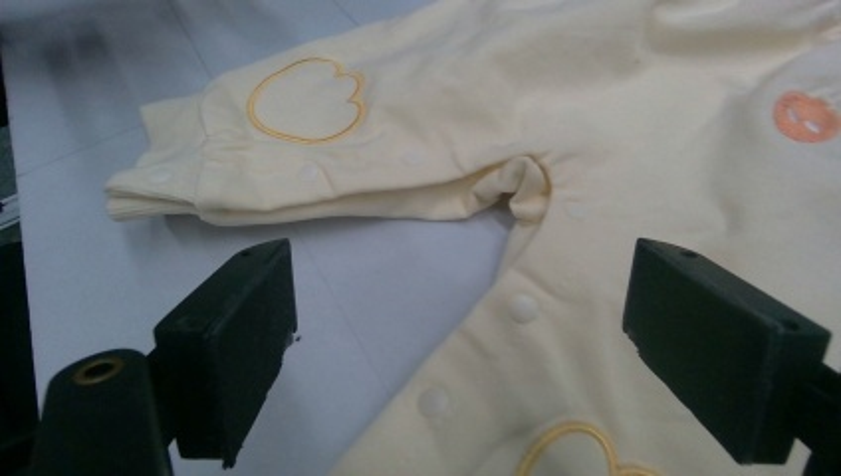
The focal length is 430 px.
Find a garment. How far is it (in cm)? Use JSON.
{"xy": [629, 114], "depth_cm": 19.8}
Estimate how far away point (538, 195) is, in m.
0.170
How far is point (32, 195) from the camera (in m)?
0.209
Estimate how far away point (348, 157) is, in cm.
17.9
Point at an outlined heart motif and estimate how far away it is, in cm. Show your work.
Location: (272, 118)
Edge pixels: (248, 101), (361, 101)
Span in pixels = 361 - 248 = 113 px
True span ≈ 5.6 cm
Distance = focal length × true span / span in pixels = 430 × 5.6 / 113 = 21.3 cm
